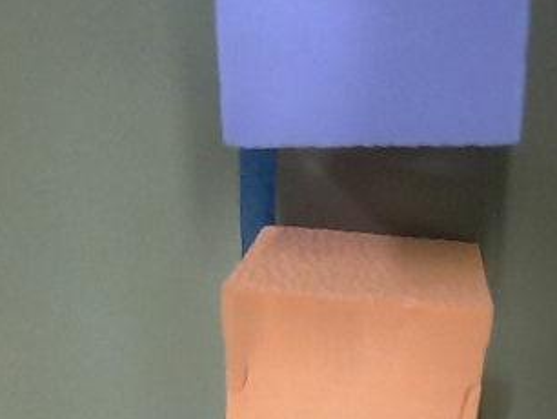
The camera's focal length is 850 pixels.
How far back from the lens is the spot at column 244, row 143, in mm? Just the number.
173
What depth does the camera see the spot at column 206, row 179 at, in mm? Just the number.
240
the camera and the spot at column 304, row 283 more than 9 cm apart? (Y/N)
Y
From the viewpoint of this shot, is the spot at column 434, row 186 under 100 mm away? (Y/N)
N
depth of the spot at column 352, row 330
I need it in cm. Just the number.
17.9
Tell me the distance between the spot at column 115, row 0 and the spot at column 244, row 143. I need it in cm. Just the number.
8.1
